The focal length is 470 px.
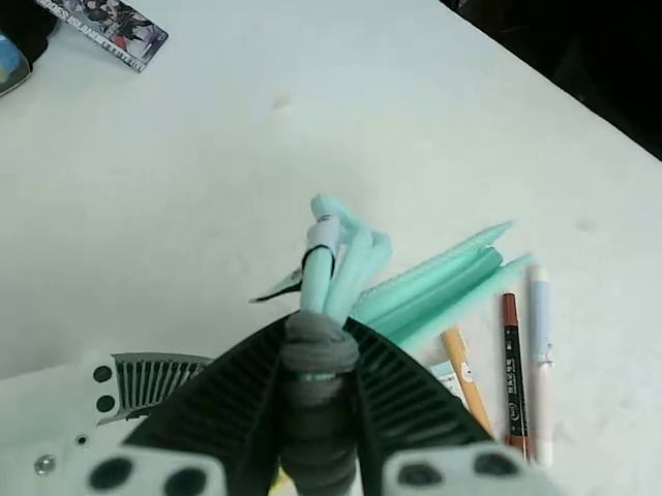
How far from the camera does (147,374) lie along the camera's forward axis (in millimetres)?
187

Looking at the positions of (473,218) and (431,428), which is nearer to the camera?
(431,428)

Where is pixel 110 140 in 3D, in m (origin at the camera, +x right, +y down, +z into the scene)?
(-0.192, -0.090, 0.390)

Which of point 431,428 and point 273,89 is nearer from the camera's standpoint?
point 431,428

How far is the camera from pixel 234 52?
0.43 meters

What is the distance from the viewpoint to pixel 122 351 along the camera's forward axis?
333mm

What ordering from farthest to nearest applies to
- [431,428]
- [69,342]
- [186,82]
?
[186,82], [69,342], [431,428]

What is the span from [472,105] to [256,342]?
1.226 feet

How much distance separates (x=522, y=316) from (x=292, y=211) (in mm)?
200

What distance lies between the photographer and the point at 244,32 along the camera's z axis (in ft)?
1.44

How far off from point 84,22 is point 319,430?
0.41 meters

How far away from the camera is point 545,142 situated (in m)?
0.42

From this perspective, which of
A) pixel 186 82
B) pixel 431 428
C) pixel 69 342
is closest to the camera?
pixel 431 428

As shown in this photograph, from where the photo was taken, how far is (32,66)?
0.39 meters

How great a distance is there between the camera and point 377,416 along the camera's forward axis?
0.304ft

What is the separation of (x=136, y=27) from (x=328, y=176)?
0.21 meters

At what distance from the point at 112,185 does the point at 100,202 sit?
0.053 feet

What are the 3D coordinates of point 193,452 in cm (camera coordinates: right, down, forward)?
(-2.5, 3.5, 8.0)

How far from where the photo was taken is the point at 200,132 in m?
0.40

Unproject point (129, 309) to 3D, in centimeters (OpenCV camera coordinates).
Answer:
(-15.5, 4.5, 34.3)

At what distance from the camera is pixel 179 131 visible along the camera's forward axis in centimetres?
39.8

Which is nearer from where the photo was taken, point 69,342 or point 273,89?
point 69,342

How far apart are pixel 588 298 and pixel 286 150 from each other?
275 millimetres
